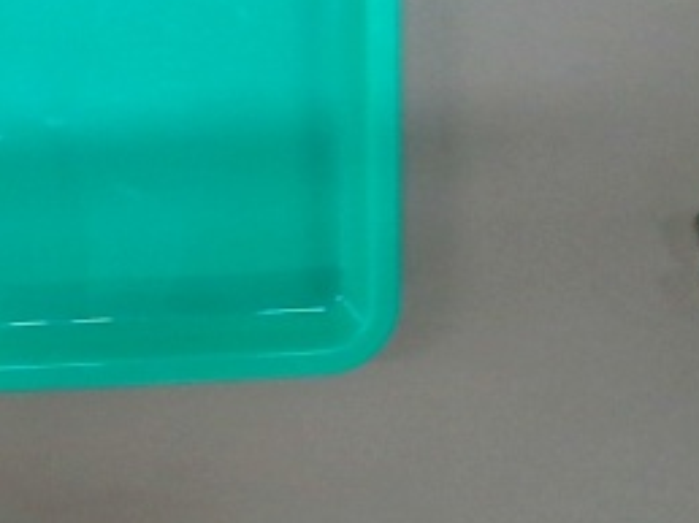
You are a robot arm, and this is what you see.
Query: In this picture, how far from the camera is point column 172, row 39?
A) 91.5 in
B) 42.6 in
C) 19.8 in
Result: C) 19.8 in
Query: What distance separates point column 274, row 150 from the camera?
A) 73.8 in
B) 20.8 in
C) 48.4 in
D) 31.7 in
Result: B) 20.8 in
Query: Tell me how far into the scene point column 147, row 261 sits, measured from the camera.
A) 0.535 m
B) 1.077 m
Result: A) 0.535 m
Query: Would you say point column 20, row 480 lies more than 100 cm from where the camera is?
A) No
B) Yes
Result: A) No
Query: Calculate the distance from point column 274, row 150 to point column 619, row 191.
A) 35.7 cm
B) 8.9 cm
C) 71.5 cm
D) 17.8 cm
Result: D) 17.8 cm
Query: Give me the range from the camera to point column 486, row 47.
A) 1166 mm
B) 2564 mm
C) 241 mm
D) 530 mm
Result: D) 530 mm
